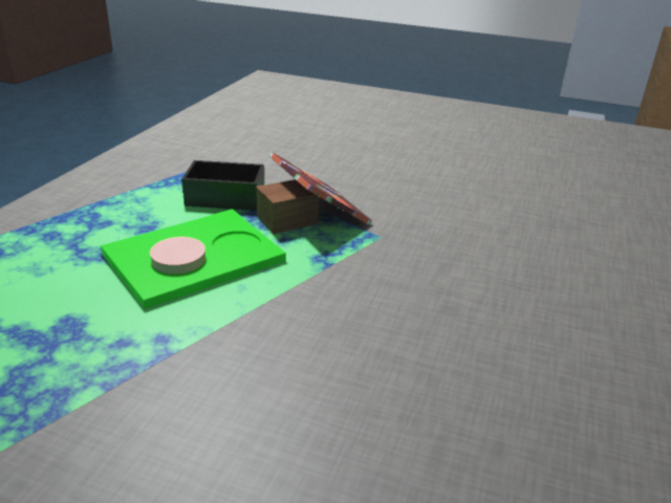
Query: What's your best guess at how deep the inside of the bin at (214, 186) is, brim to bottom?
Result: About 3 cm.
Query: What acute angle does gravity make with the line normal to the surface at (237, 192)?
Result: About 90°.
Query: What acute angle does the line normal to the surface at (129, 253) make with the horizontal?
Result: About 90°.
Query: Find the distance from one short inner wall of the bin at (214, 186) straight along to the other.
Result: About 8 cm.
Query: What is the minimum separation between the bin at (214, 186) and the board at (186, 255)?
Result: About 2 cm.
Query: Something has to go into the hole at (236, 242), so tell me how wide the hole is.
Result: About 5 cm.
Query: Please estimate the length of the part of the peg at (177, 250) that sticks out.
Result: About 1 cm.
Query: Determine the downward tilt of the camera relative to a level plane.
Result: About 31°.
